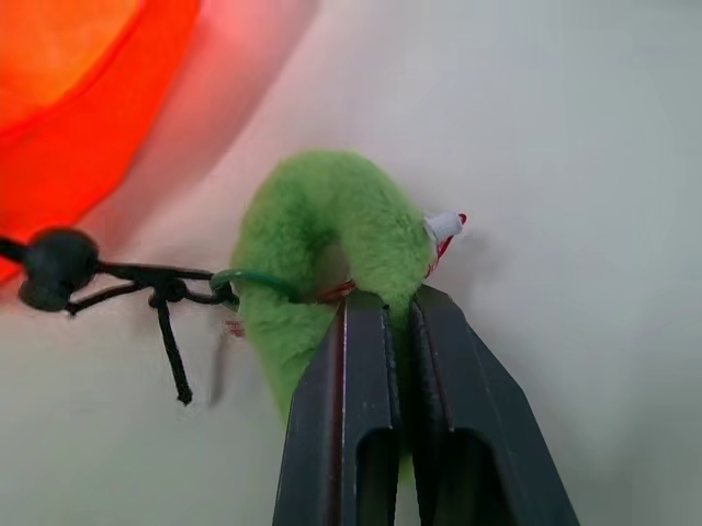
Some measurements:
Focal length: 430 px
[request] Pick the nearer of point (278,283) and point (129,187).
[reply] Looks like point (278,283).
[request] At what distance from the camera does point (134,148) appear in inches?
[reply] The camera is 5.9 in from point (134,148).
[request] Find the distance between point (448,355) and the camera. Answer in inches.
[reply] 2.6 in.
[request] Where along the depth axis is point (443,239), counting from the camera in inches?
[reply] About 3.9 in from the camera.
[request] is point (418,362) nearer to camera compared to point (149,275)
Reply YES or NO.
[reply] YES
